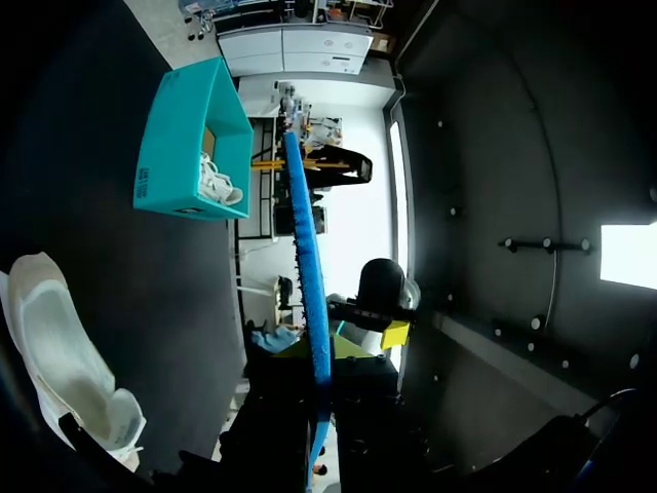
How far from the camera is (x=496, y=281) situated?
2040 millimetres

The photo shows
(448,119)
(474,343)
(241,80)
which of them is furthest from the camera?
(448,119)

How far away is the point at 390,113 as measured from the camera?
3182 millimetres

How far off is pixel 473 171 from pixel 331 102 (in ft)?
8.194

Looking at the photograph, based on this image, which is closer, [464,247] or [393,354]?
[464,247]

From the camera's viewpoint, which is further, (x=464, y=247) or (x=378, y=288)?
(x=464, y=247)

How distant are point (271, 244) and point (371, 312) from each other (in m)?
2.908

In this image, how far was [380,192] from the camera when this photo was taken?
3.298 m

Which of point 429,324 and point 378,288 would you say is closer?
point 378,288

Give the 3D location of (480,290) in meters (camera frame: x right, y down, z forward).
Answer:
(2.045, 0.507, 2.320)

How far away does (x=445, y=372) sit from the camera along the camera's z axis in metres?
2.871

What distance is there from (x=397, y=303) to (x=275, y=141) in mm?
2822

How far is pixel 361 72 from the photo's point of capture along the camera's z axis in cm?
248.9

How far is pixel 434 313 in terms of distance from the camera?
9.800 feet

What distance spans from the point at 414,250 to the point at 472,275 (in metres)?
0.962

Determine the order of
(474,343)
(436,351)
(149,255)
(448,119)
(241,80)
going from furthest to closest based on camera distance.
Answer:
(436,351) → (448,119) → (241,80) → (474,343) → (149,255)

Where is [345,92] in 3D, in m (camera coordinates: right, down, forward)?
(0.298, -2.521, 2.766)

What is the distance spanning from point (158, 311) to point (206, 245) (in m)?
0.311

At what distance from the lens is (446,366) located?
2879 mm

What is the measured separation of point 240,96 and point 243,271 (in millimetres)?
2554

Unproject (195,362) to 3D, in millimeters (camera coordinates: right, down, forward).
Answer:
(-345, 290, 442)

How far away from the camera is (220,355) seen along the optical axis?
2.034 feet

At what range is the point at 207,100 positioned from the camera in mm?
255
